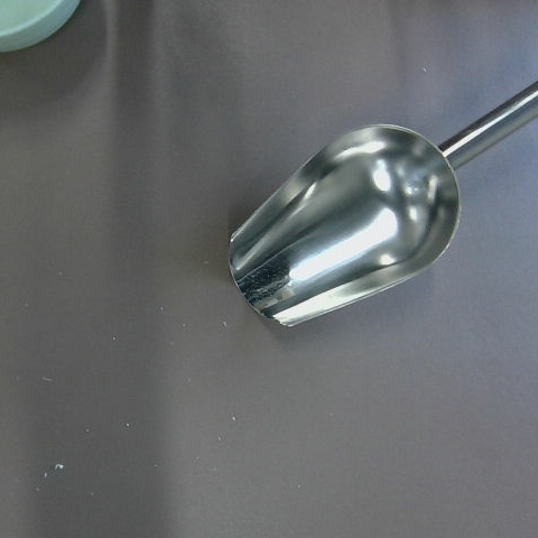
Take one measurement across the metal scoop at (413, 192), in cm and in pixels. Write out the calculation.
Actual size ≈ 8.5 cm
Edges: (380, 126), (442, 251)
Size in the image = √((442 - 380)² + (251 - 126)²) = 140 px
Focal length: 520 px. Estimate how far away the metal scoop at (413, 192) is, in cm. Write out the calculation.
Distance from the camera = focal length × actual size / size in the image = 520 × 8.5 / 140 = 31.6 cm
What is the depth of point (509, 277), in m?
0.354
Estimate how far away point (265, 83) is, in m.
0.362
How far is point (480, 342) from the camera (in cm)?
35.1
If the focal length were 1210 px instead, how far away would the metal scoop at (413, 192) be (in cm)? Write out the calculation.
Distance from the camera = focal length × actual size / size in the image = 1210 × 8.5 / 140 = 73.5 cm
